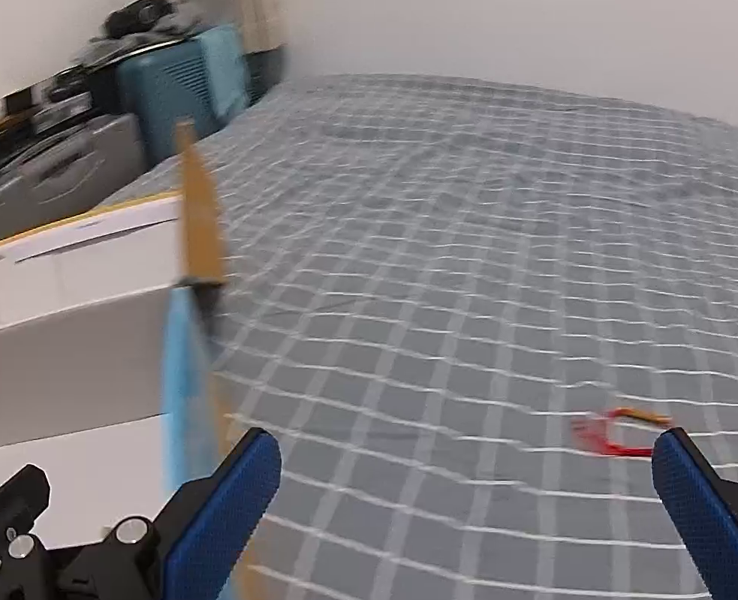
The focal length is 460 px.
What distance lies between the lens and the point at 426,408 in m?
0.358

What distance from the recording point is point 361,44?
3.714 ft

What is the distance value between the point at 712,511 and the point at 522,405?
299 mm

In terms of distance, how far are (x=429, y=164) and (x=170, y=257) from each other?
19.07 inches

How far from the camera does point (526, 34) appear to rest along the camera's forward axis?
3.122 ft

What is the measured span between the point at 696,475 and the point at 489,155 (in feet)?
2.714

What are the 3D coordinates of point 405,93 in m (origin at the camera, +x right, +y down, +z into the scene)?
(0.069, -0.500, 1.047)

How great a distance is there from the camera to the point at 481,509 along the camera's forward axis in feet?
0.934

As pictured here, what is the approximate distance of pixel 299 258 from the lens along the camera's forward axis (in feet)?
1.872

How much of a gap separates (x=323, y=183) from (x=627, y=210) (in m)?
0.505

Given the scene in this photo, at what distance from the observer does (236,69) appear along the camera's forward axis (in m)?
1.101

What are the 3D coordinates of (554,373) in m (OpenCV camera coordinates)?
(0.160, 0.065, 0.376)

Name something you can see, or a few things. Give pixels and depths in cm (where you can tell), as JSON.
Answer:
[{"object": "grey checked bedspread", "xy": [534, 269], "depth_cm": 52.8}, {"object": "red bracelet", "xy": [613, 434]}, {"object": "box", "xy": [31, 336]}]

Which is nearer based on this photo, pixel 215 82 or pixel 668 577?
pixel 668 577

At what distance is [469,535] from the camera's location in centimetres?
27.1

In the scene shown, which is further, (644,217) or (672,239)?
(644,217)

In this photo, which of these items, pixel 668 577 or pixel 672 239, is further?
pixel 672 239

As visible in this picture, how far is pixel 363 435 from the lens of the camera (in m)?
0.343
